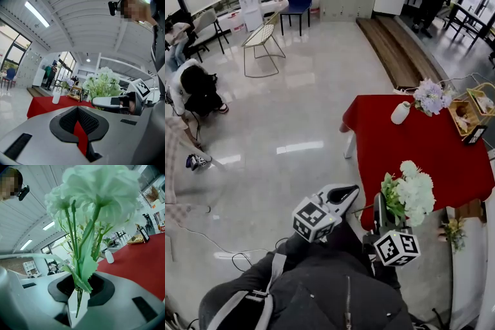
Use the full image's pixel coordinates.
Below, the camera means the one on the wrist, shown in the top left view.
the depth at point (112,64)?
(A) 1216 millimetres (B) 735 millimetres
A

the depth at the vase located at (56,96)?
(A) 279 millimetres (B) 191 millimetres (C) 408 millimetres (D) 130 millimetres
C

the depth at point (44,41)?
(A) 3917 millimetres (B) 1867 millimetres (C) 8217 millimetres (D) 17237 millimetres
B

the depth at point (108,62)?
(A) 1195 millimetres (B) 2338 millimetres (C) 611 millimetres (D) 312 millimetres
A

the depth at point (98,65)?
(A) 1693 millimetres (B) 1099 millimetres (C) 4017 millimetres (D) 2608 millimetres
B

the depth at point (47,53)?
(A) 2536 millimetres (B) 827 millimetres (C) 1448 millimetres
A

